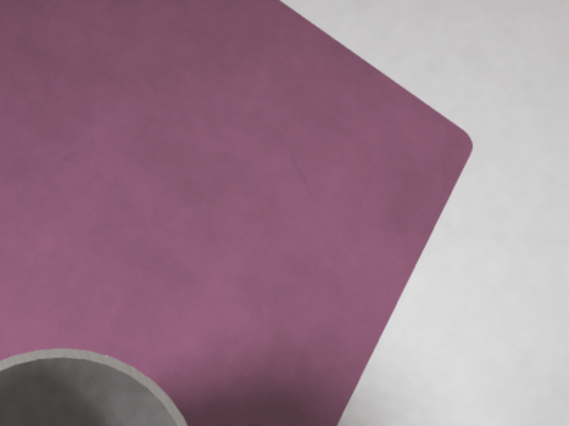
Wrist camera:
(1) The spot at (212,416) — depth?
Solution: around 12.3 inches
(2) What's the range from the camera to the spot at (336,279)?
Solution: around 14.4 inches
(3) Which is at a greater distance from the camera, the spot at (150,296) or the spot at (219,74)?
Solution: the spot at (219,74)
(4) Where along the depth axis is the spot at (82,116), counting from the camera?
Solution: around 14.0 inches
